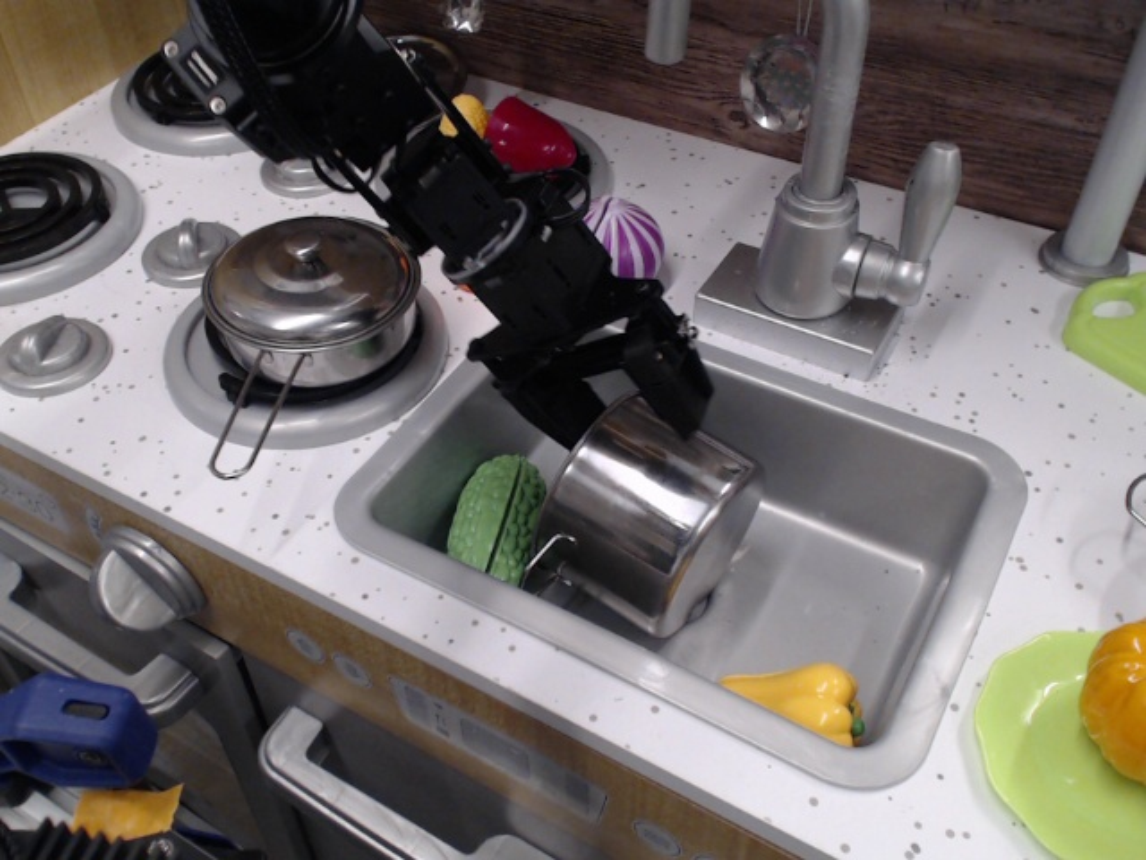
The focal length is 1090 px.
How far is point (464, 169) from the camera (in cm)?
37.7
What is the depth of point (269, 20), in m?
0.28
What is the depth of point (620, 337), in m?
0.42
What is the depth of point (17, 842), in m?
0.26
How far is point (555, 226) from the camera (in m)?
0.41
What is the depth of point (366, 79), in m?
0.32
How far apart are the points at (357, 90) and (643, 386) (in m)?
0.15
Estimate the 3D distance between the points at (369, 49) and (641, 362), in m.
0.15
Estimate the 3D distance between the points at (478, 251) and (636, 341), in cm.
6.7
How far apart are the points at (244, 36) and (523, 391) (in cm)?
19.8
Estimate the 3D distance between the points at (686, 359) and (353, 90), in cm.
17.3
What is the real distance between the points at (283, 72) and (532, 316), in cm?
14.7
